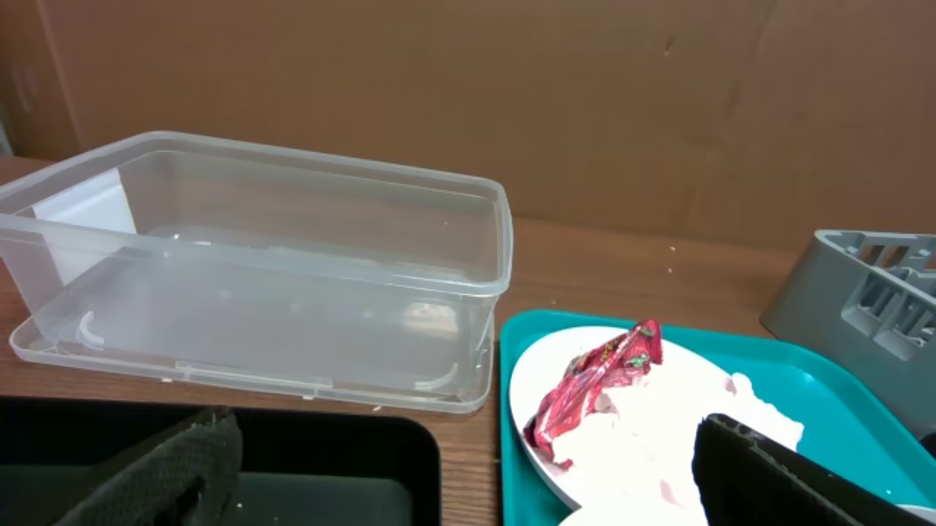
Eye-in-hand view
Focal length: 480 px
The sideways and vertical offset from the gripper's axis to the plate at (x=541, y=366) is 0.05 meters to the right and 0.15 meters down.
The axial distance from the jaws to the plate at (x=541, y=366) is 0.21 meters.
